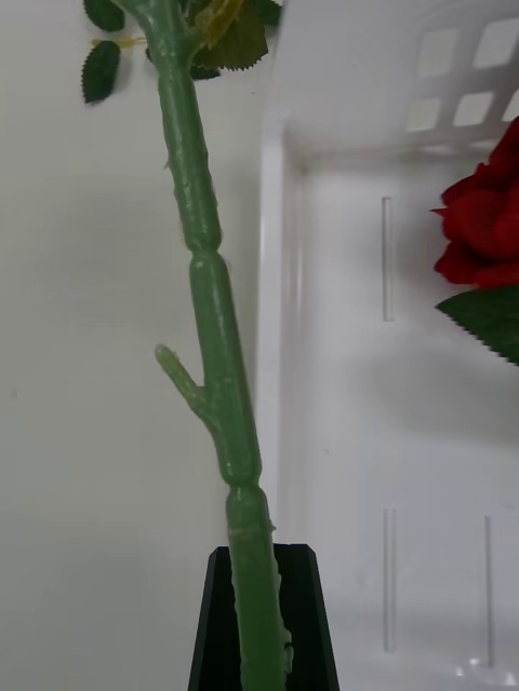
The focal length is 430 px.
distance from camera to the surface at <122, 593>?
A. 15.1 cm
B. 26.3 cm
B. 26.3 cm
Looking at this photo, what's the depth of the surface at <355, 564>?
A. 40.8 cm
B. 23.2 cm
B. 23.2 cm
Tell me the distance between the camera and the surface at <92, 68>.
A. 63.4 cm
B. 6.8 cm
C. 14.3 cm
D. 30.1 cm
D. 30.1 cm
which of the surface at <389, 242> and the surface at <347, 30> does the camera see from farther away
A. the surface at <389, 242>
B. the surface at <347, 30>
A. the surface at <389, 242>
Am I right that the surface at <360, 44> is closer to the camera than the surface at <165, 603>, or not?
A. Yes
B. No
A. Yes
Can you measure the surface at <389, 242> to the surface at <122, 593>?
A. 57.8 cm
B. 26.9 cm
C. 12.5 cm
B. 26.9 cm
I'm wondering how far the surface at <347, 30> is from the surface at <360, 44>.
1.0 cm
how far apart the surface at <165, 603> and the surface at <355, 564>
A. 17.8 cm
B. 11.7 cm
B. 11.7 cm
